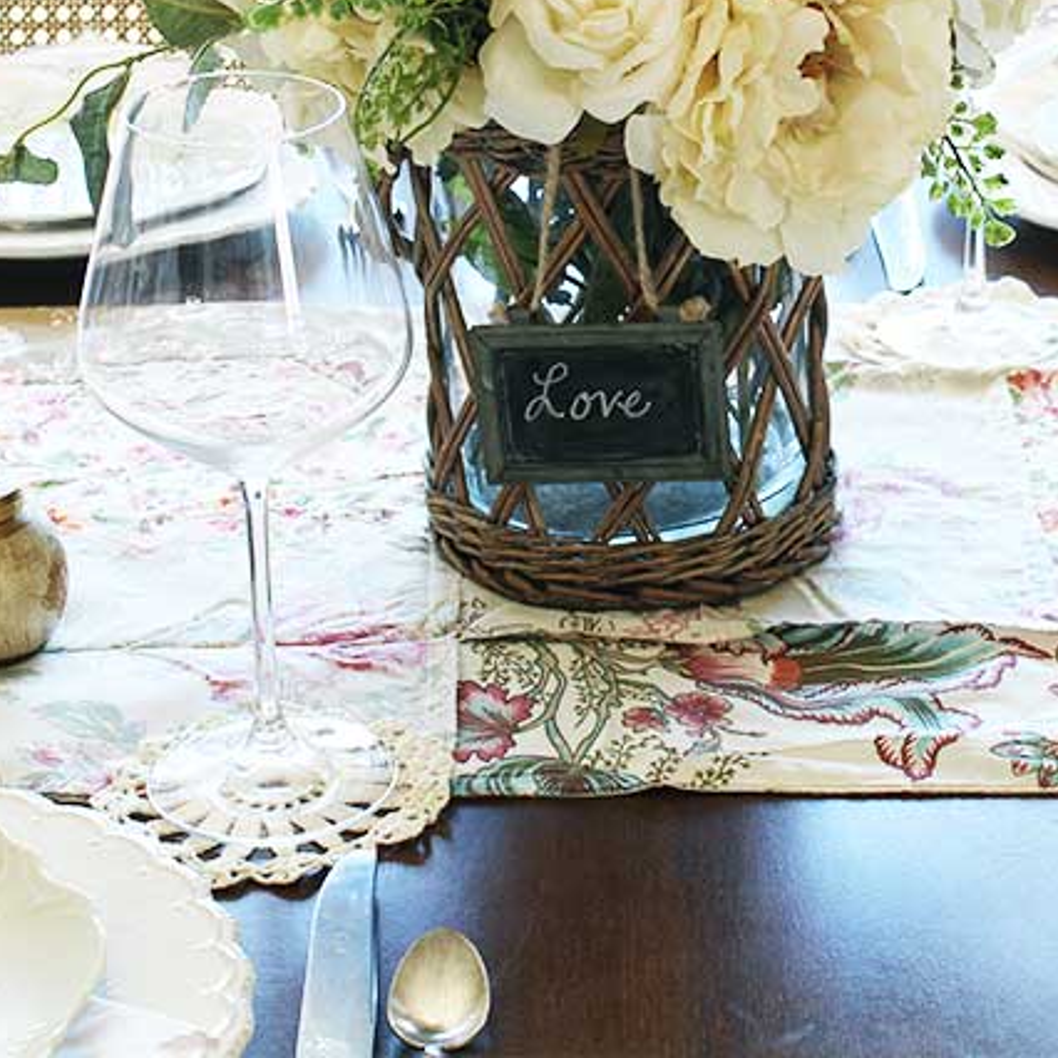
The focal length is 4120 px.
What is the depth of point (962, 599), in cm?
157.4
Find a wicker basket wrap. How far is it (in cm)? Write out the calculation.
Pixel: (659, 274)
Edges: (465, 135), (738, 597)
Span in the image = sqrt((738 - 465)^2 + (597 - 135)^2) = 537 px
Physical span: about 20.3 cm
Depth = focal length * physical span / span in the image = 4120 * 20.3 / 537 = 155.7 cm
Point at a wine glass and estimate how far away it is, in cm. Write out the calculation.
Pixel: (249, 383)
Edges: (227, 70), (271, 845)
Span in the image = sqrt((271 - 227)^2 + (845 - 70)^2) = 776 px
Physical span: about 26.3 cm
Depth = focal length * physical span / span in the image = 4120 * 26.3 / 776 = 139.6 cm
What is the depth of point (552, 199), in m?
1.50
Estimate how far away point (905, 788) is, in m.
1.46
